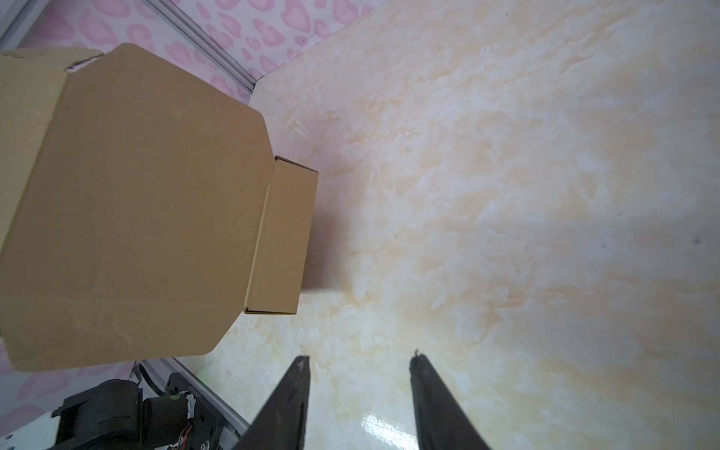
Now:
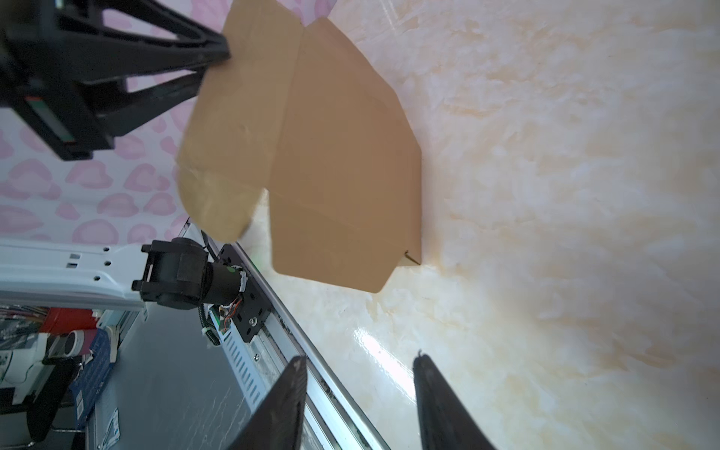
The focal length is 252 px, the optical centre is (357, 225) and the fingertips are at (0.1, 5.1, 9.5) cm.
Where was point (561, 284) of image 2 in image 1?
[438, 271]
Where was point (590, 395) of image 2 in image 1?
[488, 357]
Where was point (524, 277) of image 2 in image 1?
[414, 279]
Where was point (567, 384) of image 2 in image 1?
[470, 356]
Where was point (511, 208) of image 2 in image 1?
[389, 229]
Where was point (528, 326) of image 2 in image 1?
[428, 319]
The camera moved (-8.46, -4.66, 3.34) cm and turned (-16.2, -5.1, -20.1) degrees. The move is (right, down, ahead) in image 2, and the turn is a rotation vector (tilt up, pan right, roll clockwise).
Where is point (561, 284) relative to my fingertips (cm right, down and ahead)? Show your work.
In image 1: (438, 271)
Lens distortion: small
Corrected for the turn = (438, 271) rotated by (16.2, 5.1, 20.1) degrees = (452, 230)
Disparity in x = 452 - 561 = -109 px
Pixels from centre = 452 - 357 = 95 px
Depth = (focal length × move right - pixels from centre × move ahead) / disparity = (252 × (-8.46) - 95 × 3.34) / (-109) = (-2131.92 - 317.3) / (-109) = -2449.22 / (-109) = 22.5 cm
Right of the camera ≈ 18.3 cm
Down from the camera ≈ 4.8 cm
Offset = (right, down, depth) - fingertips = (18.3, 4.8, 22.5) - (0.1, 5.1, 9.5) = (18.2, -0.3, 13.0) cm
Between the fingers? no
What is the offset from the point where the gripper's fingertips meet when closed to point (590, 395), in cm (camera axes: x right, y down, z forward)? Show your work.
In image 1: (488, 357)
Lens distortion: small
Corrected for the turn = (488, 357) rotated by (16.2, 5.1, 20.1) degrees = (461, 317)
Disparity in x = 461 - 590 = -129 px
Pixels from centre = 461 - 357 = 104 px
Depth = (focal length × move right - pixels from centre × move ahead) / disparity = (252 × (-8.46) - 104 × 3.34) / (-129) = (-2131.92 - 347.36) / (-129) = -2479.28 / (-129) = 19.2 cm
Right of the camera ≈ 17.8 cm
Down from the camera ≈ 12.1 cm
Offset = (right, down, depth) - fingertips = (17.8, 12.1, 19.2) - (0.1, 5.1, 9.5) = (17.7, 7.0, 9.7) cm
Between the fingers? no
